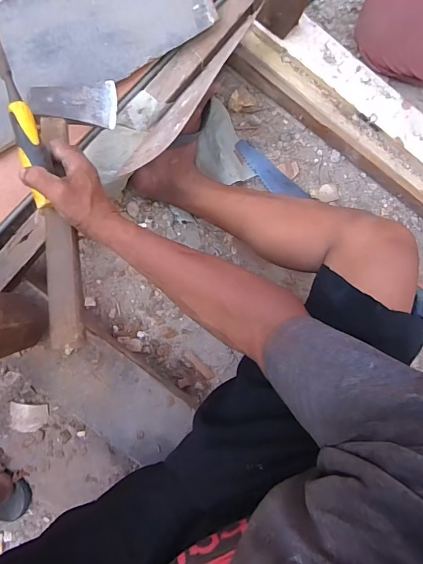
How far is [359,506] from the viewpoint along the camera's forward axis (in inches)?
9.11

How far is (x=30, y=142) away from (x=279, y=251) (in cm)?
35.8

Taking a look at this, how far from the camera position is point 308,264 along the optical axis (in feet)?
1.843

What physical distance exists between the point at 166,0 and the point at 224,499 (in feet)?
2.197

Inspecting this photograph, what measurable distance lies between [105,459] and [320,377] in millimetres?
490

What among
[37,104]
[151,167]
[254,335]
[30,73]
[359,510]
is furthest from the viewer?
[151,167]

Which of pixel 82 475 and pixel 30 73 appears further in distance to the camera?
pixel 82 475

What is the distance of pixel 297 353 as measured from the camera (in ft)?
1.137

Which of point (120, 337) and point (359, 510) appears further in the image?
point (120, 337)

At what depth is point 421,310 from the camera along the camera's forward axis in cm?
72.2

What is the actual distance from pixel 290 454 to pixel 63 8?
65.2 cm

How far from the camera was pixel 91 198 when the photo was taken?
44.9 centimetres

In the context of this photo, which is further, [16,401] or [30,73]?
[16,401]

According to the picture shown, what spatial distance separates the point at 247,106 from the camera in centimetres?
71.0

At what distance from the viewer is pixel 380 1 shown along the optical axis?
2.016 ft

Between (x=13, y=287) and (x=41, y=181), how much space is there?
229mm

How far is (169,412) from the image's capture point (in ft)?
1.982

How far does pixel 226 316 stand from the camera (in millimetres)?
426

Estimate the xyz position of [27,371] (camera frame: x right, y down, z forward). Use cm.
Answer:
(-26.9, 13.0, 58.6)

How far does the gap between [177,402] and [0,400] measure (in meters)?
0.301

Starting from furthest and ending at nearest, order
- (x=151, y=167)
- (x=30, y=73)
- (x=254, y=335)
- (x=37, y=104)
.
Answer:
(x=151, y=167)
(x=30, y=73)
(x=37, y=104)
(x=254, y=335)

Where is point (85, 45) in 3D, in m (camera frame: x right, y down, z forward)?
(-0.181, -0.340, 0.554)

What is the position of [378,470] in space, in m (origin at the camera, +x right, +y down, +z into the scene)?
(0.097, 0.108, 0.229)
